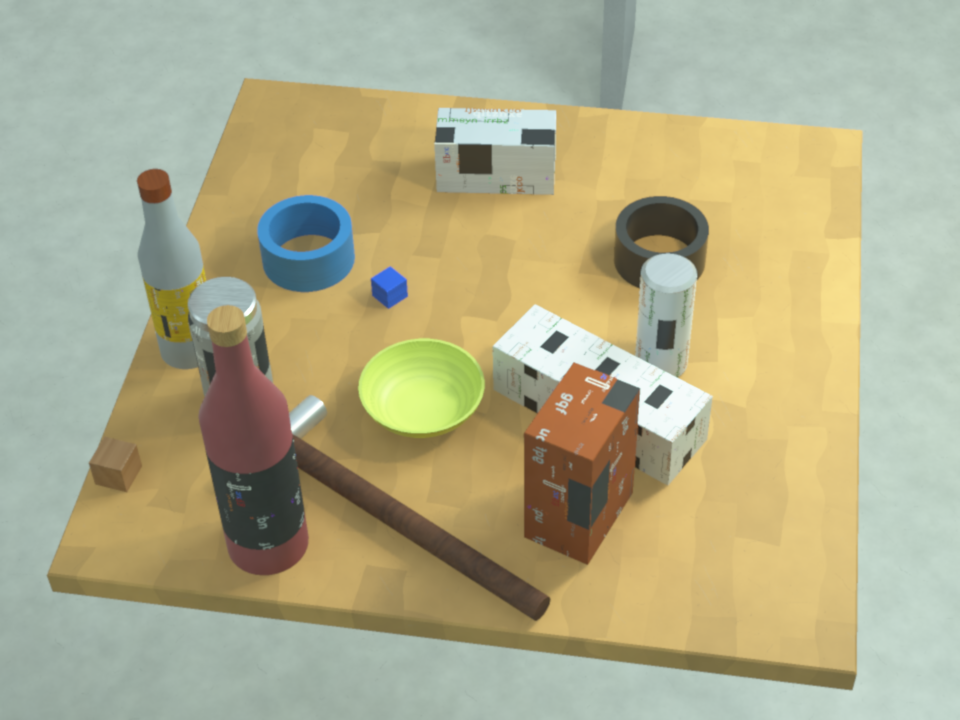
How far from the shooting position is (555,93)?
346.0cm

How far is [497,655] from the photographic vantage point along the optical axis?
2.56 metres

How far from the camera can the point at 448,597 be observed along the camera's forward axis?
153.1 centimetres

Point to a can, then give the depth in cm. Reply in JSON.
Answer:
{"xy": [666, 312], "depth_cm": 162.2}

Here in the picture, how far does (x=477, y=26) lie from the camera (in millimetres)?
3616

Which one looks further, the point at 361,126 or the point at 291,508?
the point at 361,126

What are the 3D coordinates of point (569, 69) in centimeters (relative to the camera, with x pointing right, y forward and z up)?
(18.6, 351.2, 60.2)

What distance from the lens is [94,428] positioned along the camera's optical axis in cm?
288.2

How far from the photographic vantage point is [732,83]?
11.385 ft

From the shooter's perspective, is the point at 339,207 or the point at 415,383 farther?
the point at 339,207

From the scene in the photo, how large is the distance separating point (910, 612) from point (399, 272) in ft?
3.90

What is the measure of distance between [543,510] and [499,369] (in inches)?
7.58

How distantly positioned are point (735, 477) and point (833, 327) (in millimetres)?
229

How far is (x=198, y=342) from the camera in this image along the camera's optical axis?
1.59m

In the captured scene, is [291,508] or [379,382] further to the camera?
[379,382]

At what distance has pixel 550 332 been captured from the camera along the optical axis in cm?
165.9

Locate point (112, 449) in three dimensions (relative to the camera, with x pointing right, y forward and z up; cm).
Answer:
(-35.0, 161.1, -8.5)

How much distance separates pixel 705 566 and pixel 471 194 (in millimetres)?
552
